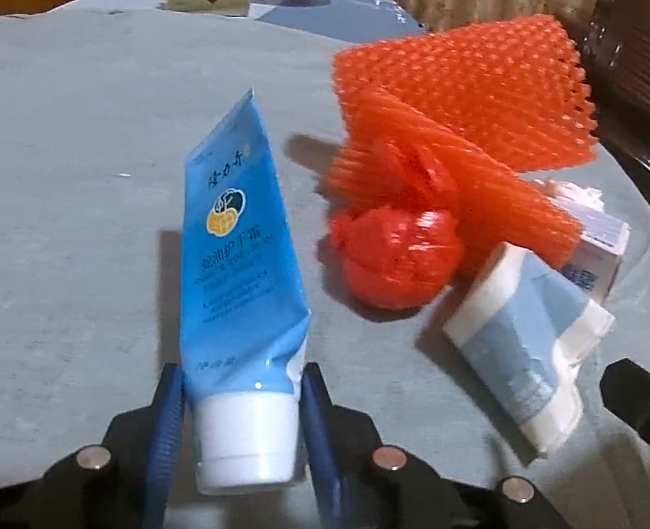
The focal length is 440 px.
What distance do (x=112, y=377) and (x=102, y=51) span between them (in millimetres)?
382

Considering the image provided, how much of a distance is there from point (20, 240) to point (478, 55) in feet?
0.857

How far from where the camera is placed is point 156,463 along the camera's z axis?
0.243 ft

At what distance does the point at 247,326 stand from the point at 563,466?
157 mm

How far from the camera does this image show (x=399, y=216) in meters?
0.192

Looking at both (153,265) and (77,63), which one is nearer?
(153,265)

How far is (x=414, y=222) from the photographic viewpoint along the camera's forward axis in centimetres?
19.1

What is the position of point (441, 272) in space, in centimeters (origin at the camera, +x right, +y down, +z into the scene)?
(5.3, 0.3, 19.3)

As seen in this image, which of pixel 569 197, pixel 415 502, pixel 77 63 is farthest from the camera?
pixel 77 63

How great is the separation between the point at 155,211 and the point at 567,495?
9.69 inches

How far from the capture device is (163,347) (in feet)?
0.533

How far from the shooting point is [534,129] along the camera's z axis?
211 mm

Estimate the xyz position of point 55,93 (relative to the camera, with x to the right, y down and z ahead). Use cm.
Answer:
(-22.1, -14.9, 29.9)

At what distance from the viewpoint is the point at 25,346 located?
14.4 centimetres

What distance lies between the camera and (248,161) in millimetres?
143

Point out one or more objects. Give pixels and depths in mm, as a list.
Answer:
- blue plastic cream tube (238, 260): 124 mm

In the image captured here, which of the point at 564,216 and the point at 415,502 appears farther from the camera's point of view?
the point at 564,216

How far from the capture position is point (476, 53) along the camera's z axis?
210mm
